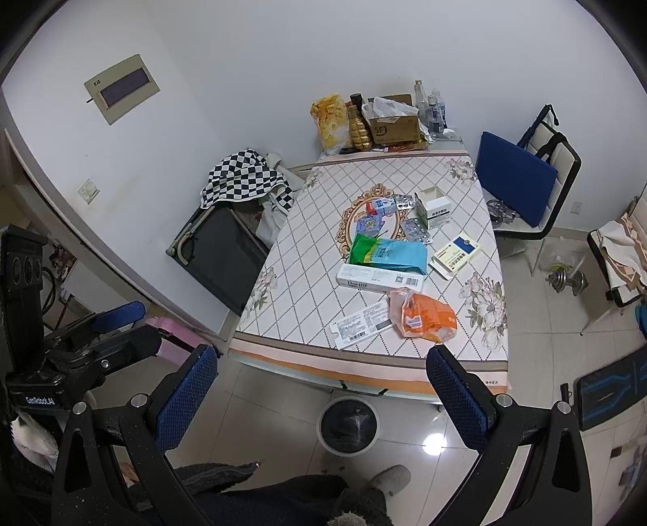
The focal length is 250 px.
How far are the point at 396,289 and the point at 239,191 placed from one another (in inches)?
44.16

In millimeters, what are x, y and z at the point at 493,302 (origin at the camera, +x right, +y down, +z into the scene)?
(398, 62, 473)

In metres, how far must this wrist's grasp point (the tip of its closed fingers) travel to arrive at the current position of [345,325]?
0.447

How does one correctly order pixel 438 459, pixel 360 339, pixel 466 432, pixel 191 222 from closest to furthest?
pixel 466 432
pixel 360 339
pixel 438 459
pixel 191 222

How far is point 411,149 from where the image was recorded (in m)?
0.922

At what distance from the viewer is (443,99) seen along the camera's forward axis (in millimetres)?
834

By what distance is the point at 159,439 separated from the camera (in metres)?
0.057

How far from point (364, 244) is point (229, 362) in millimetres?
1246

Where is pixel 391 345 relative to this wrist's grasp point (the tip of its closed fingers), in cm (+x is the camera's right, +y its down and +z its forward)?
(15.2, 11.5, 38.3)

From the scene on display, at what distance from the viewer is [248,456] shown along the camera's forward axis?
1062mm

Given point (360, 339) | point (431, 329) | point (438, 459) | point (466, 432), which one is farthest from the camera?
point (438, 459)

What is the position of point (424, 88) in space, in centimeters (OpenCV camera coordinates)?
(47.2, -85.0, 82.7)

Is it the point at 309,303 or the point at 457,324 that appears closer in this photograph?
the point at 457,324

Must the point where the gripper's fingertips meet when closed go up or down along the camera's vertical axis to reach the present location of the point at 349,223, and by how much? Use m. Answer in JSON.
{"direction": "up", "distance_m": 0.201}

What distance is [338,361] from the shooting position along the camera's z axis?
1.738ft

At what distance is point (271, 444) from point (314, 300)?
96.6 centimetres

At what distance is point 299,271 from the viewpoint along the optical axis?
72.7 cm

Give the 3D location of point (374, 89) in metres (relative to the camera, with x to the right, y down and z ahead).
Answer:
(0.253, -0.872, 0.913)

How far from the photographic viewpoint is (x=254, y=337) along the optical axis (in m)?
0.641

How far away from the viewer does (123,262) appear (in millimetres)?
949

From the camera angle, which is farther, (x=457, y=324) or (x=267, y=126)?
(x=267, y=126)

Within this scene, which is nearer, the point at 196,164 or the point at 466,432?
the point at 466,432

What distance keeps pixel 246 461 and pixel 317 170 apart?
1542mm

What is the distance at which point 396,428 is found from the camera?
3.197 feet

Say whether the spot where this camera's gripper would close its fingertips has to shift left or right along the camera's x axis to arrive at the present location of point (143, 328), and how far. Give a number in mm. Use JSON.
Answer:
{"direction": "left", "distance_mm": 101}

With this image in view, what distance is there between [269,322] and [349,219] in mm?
403

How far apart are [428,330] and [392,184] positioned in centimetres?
57.5
